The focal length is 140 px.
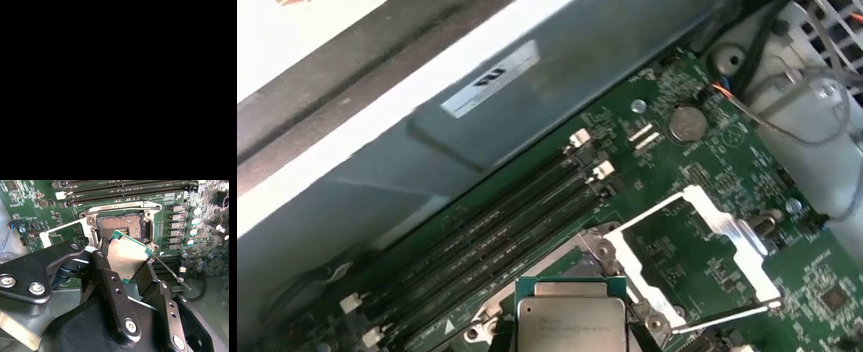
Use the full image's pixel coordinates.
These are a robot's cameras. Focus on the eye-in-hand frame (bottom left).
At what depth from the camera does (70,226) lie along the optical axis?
18.9cm

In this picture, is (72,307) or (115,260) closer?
(115,260)

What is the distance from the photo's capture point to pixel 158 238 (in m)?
0.20

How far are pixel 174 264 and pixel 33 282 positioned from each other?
200 mm

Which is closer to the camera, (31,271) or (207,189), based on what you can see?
(31,271)

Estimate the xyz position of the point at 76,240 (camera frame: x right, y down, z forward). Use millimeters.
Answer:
(-54, -35, 201)

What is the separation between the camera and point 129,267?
0.15 meters

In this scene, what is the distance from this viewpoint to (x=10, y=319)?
5.5 centimetres

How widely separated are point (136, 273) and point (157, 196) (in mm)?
94

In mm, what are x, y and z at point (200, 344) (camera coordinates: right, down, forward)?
(53, 49, 86)

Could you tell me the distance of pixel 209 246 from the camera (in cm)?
20.1

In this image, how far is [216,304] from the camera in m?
0.19

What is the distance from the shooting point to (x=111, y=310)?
6.6cm

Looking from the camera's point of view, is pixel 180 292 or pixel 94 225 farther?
pixel 180 292

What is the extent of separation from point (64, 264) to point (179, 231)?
15.8 cm

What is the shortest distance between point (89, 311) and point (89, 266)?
0.05m

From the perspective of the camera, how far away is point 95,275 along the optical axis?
0.307 ft

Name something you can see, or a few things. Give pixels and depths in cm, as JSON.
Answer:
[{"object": "cpu", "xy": [128, 253], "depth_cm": 14.7}, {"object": "green circuit board", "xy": [36, 201], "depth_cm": 17.3}]
